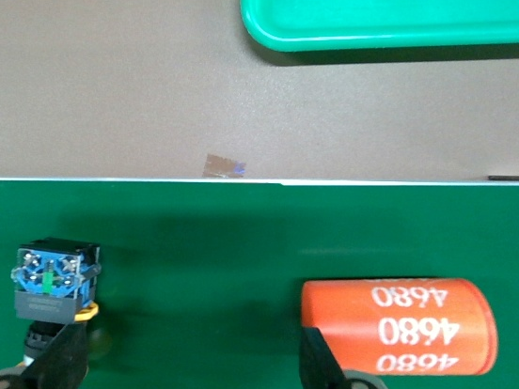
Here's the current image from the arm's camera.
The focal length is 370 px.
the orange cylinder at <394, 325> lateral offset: right: 9.2 centimeters
